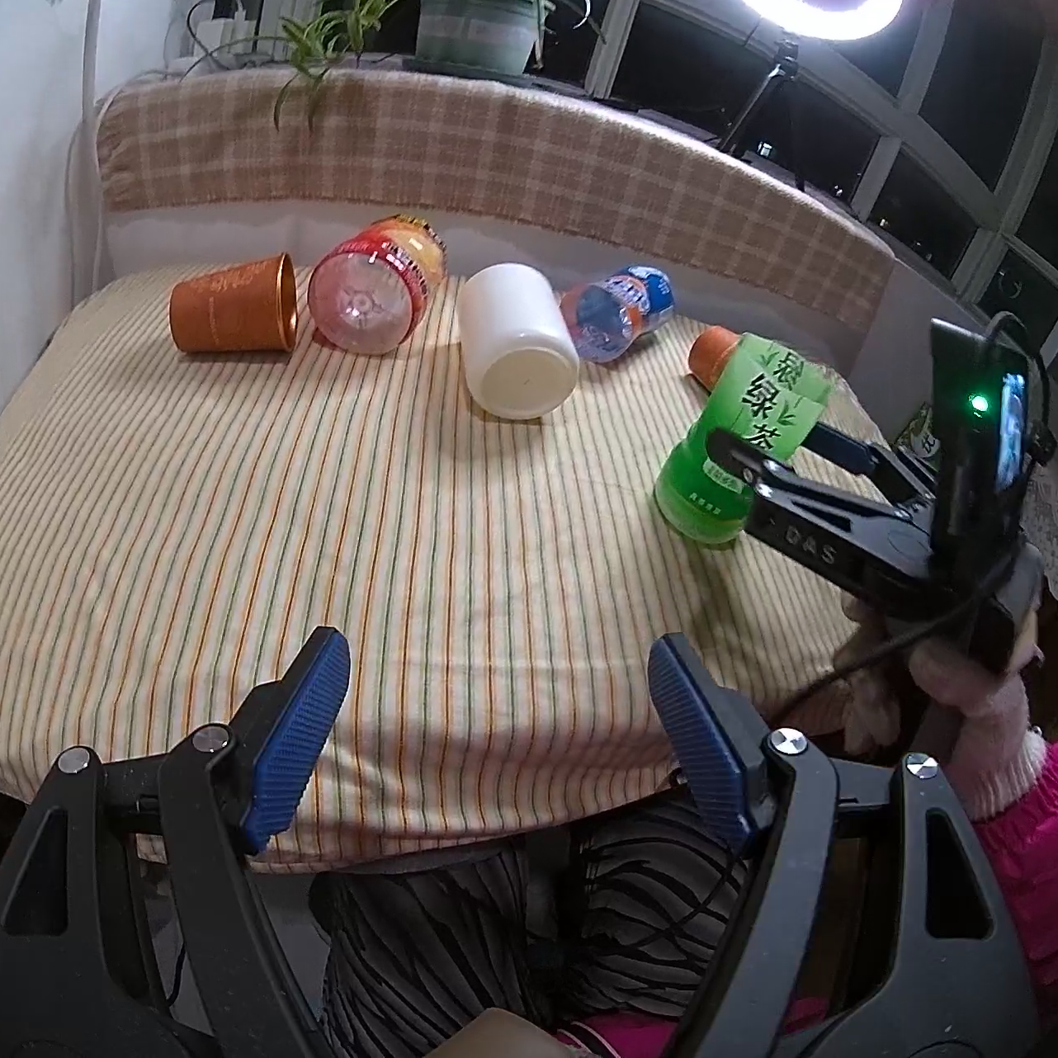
Query: which one is more distant the white cup at <521, 359> or the striped cloth at <158, 519>
a. the striped cloth b. the white cup
Result: b
Query: Estimate the white cup at <521, 359>'s real width, not how big it looks in the image.
a. 1.6 cm b. 0.8 cm c. 6.5 cm d. 3.2 cm
Result: c
Query: What is the direct line distance between the white cup at <521, 359> and the orange cup at <245, 307>?
a. 17.8 cm b. 9.2 cm
Result: a
